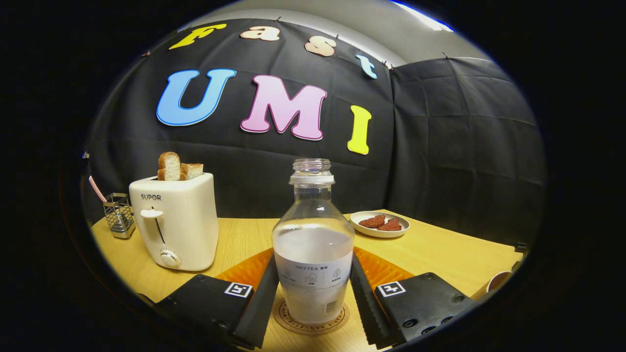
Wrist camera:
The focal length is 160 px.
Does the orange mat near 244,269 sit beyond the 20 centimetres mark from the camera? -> No.
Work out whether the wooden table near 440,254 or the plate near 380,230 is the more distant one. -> The plate.
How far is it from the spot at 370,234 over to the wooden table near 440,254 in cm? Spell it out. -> Twenty-one centimetres.
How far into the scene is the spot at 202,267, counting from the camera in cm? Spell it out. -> Fifteen centimetres.
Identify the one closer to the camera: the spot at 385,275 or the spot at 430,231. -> The spot at 385,275.
